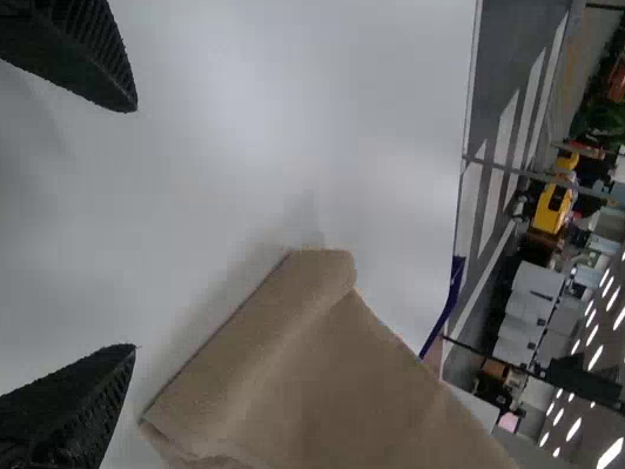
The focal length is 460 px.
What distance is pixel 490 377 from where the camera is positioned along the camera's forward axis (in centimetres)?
1002.5

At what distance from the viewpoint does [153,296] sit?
0.875ft

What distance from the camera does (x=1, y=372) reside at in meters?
0.20

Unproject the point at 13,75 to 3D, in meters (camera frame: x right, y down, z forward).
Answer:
(-0.109, -0.058, 0.168)

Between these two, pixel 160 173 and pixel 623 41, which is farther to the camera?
pixel 623 41

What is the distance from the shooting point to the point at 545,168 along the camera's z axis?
307.39 inches

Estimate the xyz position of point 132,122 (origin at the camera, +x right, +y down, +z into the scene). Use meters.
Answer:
(-0.085, -0.053, 0.216)

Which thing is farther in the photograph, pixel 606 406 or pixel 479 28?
pixel 606 406

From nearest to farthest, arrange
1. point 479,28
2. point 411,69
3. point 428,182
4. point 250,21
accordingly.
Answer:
1. point 250,21
2. point 411,69
3. point 428,182
4. point 479,28

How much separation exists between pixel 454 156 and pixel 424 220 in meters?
0.10

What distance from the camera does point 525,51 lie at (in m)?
4.35

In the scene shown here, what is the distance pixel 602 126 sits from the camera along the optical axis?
928.8 centimetres

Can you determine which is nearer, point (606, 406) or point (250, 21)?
point (250, 21)

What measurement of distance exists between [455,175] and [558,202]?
6953 mm

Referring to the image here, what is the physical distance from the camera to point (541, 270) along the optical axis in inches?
318.38

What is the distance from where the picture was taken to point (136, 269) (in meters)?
0.25

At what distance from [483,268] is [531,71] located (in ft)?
9.37

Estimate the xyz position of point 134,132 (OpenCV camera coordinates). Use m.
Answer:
(-0.084, -0.049, 0.219)

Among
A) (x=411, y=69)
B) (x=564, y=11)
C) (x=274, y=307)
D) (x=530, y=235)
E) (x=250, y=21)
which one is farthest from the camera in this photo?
(x=530, y=235)

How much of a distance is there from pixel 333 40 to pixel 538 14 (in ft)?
16.12

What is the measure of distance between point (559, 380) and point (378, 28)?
5.58 metres

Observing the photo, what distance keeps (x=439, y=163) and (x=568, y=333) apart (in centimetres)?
1011.6

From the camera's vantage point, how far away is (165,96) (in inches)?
8.92
